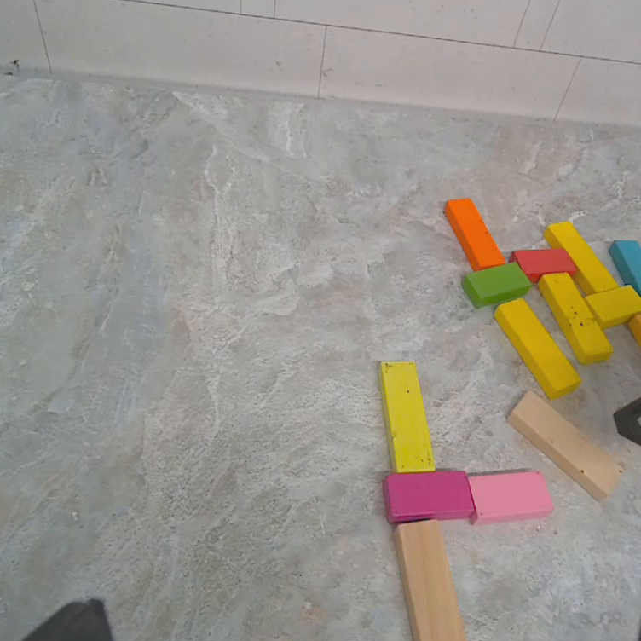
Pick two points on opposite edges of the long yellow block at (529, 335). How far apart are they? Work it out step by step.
Physical size ~ 8.8 cm
Opposite edges: (507, 302), (567, 393)
Size in the image = sqrt((567 - 507)**2 + (393 - 302)**2) = 109 px
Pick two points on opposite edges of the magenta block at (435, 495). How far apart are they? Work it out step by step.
Physical size ~ 6.2 cm
Opposite edges: (384, 498), (472, 493)
Size in the image = sqrt((472 - 384)**2 + (498 - 493)**2) = 88 px
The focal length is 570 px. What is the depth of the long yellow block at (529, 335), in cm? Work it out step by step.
Distance from the camera = focal length * physical size / size in the image = 570 * 8.8 / 109 = 46.0 cm
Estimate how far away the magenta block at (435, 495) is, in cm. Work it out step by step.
Distance from the camera = focal length * physical size / size in the image = 570 * 6.2 / 88 = 40.2 cm
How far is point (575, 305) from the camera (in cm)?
51.0
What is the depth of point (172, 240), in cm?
48.9
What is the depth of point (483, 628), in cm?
35.4
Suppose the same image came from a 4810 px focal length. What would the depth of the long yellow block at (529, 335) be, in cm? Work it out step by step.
Distance from the camera = focal length * physical size / size in the image = 4810 * 8.8 / 109 = 388.3 cm
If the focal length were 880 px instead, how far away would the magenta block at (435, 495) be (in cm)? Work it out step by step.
Distance from the camera = focal length * physical size / size in the image = 880 * 6.2 / 88 = 62.0 cm
